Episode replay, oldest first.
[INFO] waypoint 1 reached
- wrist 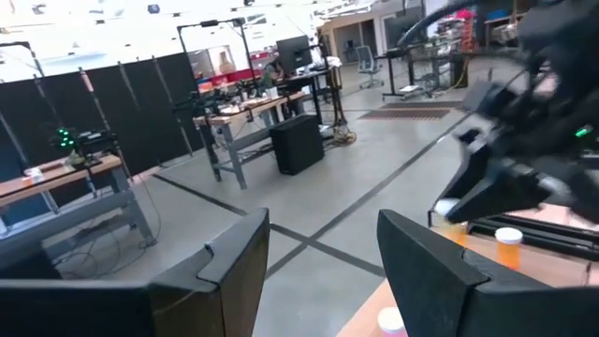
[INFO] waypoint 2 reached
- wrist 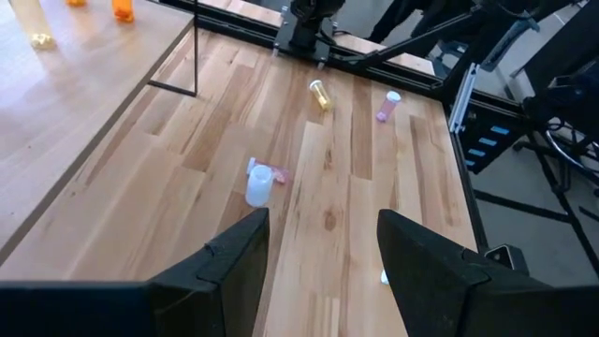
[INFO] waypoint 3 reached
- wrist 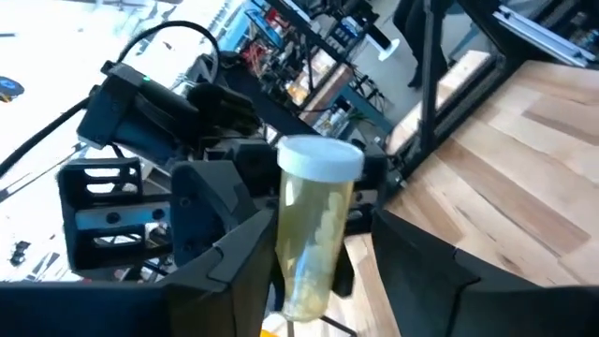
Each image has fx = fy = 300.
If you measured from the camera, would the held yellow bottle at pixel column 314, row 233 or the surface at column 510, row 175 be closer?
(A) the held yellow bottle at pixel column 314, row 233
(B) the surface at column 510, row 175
(A) the held yellow bottle at pixel column 314, row 233
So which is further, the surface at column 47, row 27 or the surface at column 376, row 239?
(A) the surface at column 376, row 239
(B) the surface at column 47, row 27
(B) the surface at column 47, row 27
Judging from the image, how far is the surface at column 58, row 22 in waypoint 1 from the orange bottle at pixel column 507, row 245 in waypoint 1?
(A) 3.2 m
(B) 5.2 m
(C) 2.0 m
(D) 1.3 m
(B) 5.2 m
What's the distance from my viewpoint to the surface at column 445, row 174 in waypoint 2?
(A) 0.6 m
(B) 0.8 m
(A) 0.6 m
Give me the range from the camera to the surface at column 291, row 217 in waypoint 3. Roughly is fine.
0.1 m
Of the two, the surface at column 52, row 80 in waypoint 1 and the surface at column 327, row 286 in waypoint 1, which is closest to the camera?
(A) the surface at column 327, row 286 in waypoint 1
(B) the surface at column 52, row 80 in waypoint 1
(A) the surface at column 327, row 286 in waypoint 1
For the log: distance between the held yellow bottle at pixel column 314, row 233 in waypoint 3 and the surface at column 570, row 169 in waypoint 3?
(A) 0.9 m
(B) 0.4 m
(B) 0.4 m
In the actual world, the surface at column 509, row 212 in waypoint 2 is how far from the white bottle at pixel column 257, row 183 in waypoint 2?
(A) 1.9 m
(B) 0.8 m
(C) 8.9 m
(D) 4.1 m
(A) 1.9 m
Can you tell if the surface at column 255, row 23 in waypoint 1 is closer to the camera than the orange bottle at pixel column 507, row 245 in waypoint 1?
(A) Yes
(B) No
(B) No
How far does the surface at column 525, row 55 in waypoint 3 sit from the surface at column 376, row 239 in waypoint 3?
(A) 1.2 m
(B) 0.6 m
(B) 0.6 m
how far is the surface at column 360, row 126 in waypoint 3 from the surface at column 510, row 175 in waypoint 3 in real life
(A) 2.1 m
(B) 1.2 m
(A) 2.1 m
